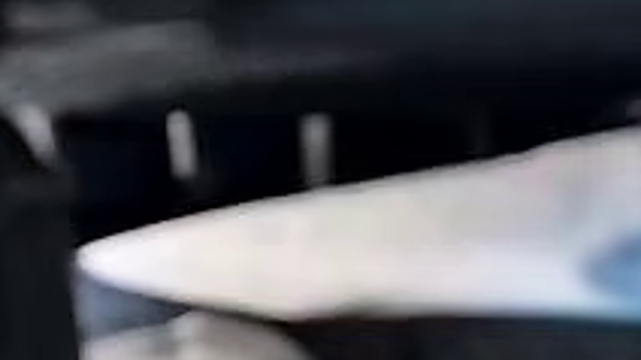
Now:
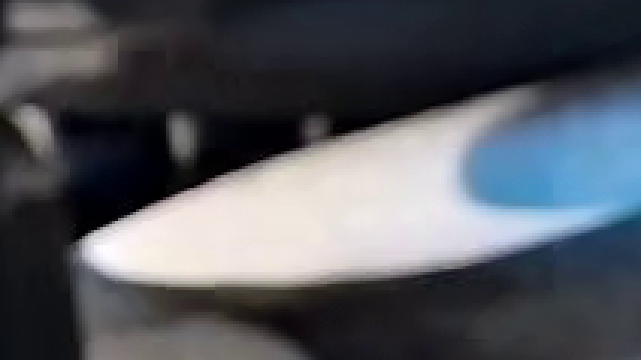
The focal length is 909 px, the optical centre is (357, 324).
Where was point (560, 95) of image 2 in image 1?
moved
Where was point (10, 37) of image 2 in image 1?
on the gripper
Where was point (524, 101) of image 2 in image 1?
moved
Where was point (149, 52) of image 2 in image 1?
on the gripper
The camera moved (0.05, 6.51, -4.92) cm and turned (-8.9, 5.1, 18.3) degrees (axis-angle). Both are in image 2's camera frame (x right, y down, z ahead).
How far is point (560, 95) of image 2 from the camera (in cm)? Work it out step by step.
Same point in image 1: it moved, so can't triangulate
Depth ~ 7.8 cm
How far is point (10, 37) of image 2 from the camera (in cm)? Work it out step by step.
Same point in image 1: it moves with the camera, so can't triangulate
Depth ~ 6.5 cm
